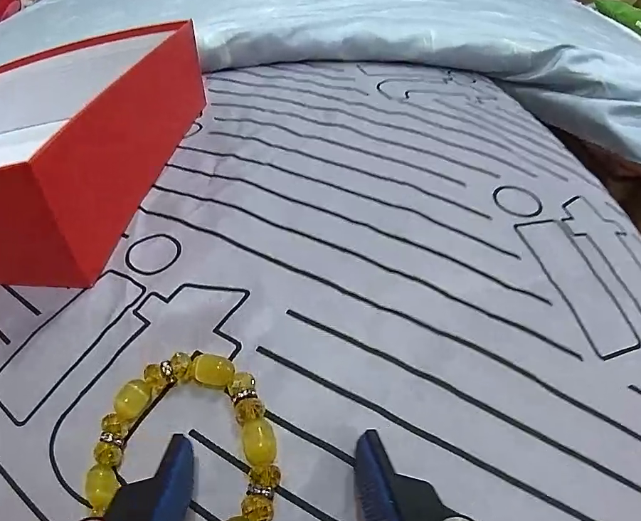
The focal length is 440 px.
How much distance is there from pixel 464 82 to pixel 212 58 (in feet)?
0.666

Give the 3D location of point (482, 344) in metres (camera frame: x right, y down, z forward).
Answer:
(0.059, 0.028, 0.149)

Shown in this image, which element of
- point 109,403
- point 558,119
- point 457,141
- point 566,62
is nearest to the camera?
point 109,403

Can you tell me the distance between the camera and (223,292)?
0.168 metres

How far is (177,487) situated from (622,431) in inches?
5.83

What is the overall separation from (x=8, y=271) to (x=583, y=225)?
0.279 meters

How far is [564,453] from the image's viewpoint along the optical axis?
0.118m

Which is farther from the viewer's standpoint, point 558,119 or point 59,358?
point 558,119

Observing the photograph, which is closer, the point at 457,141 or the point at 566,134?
the point at 457,141

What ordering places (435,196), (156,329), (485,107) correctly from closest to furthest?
(156,329)
(435,196)
(485,107)

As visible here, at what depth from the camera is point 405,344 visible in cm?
14.9

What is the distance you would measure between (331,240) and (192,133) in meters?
0.132

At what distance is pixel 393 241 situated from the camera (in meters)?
0.186

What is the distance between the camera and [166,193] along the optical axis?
0.215 m

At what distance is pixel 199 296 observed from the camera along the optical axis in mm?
166

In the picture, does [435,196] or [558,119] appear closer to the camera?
[435,196]

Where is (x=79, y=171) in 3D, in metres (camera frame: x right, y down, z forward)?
(-0.094, -0.039, 0.156)

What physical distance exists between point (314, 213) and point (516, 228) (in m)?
0.095

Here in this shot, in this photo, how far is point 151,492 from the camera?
0.082m

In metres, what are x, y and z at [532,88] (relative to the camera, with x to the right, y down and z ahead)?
(0.205, -0.173, 0.370)

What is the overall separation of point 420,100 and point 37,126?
11.85 inches

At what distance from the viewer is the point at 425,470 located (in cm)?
11.8

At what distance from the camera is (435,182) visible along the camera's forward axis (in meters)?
0.218
